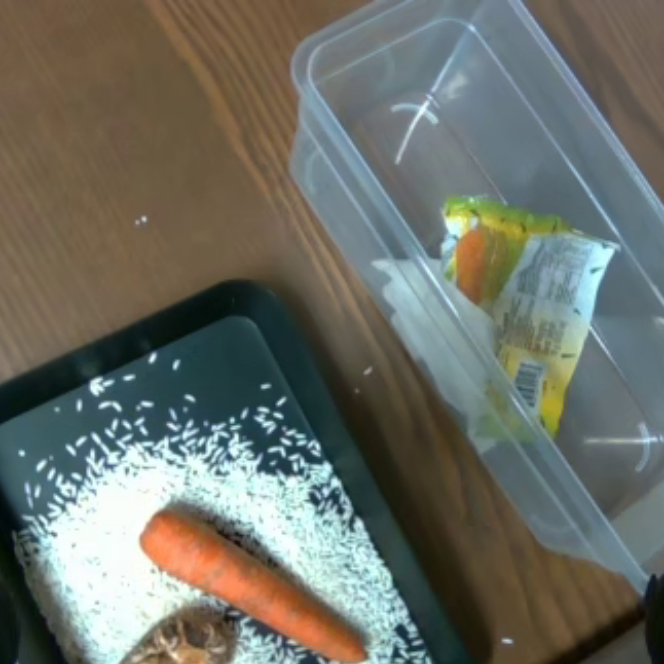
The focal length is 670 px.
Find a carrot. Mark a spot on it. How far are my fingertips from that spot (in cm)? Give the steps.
Where the fingertips would meet: at (326, 607), depth ≈ 9.5 cm
Carrot: at (186, 545), depth ≈ 33.1 cm
Ahead = object depth − fingertip depth = 33.1 − 9.5 = 23.6 cm
Right of the fingertips ≈ -7.2 cm
Down from the fingertips ≈ 5.3 cm
Distance = √(ahead² + right² + down²) = √(23.6² + (-7.2)² + 5.3²) = 25.2 cm
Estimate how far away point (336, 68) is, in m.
0.34
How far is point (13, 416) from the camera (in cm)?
34.7
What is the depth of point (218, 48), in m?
0.41
